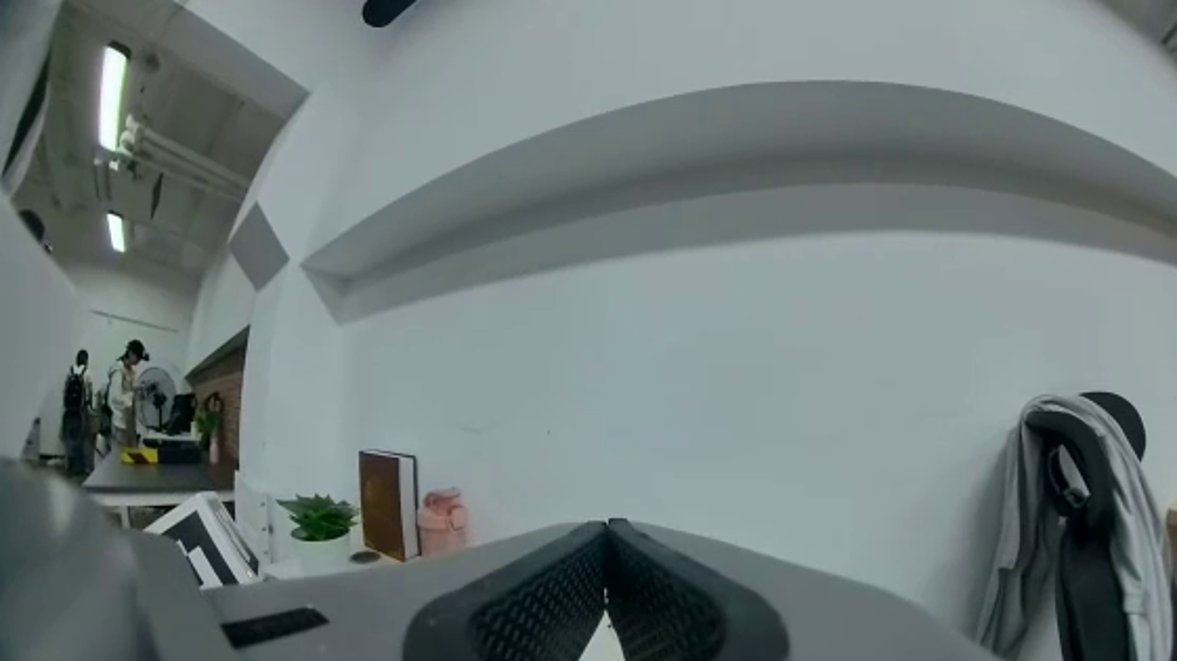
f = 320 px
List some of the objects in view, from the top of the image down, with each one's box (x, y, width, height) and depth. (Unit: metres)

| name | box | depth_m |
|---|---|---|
| brown book | [359, 451, 61, 109] | 0.555 |
| pink jar | [418, 489, 50, 69] | 0.449 |

